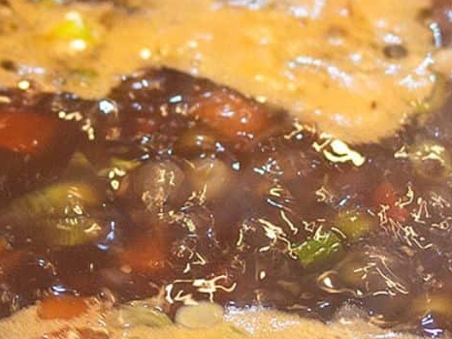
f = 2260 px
### Width across the green vegetable piece near 61,213, please.
1.4 cm

### Camera distance of the green vegetable piece near 61,213?
(a) 11.0 cm (b) 23.4 cm (c) 50.1 cm (d) 5.1 cm
c

### The green vegetable piece near 61,213 length?
2.1 cm

### Measure the green vegetable piece near 61,213 to the tomato piece near 16,132, straight line.
(a) 3.2 cm (b) 5.3 cm
a

